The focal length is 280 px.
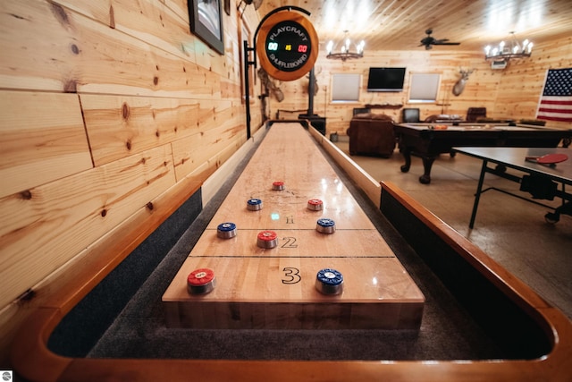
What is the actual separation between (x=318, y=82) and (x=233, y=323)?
34.2 ft

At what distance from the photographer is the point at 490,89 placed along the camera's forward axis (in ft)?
34.1

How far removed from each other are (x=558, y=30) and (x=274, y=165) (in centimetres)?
981

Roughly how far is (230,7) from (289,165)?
2.32 m

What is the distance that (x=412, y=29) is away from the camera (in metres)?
7.18

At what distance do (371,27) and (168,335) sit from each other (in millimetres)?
8109

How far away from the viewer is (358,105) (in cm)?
1024

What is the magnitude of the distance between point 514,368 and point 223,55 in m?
2.92

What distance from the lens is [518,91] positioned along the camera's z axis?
9609 mm

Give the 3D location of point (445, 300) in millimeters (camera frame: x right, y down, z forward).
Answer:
(419, 287, 730)

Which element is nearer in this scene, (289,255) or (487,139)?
(289,255)

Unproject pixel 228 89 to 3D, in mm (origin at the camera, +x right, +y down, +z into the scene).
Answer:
(-604, -1068, 2912)

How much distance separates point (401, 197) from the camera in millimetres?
1079

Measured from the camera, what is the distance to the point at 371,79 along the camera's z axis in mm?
9914

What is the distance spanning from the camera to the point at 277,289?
0.66 m

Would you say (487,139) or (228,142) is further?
(487,139)

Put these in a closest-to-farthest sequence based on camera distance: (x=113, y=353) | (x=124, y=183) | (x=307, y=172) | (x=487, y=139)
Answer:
(x=113, y=353) < (x=124, y=183) < (x=307, y=172) < (x=487, y=139)

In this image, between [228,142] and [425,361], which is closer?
[425,361]

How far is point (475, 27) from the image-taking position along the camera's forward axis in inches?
274

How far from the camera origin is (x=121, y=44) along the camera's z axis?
3.28 ft

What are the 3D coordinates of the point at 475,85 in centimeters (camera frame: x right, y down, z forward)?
(704, -393, 1035)

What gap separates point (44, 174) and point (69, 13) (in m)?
0.45

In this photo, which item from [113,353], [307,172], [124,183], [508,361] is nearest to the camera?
[508,361]
